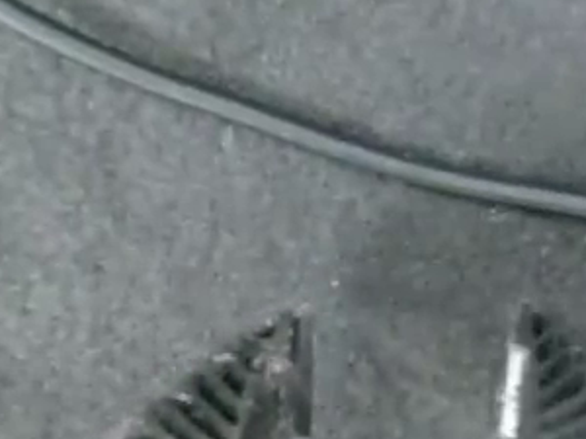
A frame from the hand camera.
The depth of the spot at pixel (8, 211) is 140 millimeters.
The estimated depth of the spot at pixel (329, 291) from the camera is 135 millimeters.
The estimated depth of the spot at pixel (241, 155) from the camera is 132 millimeters.
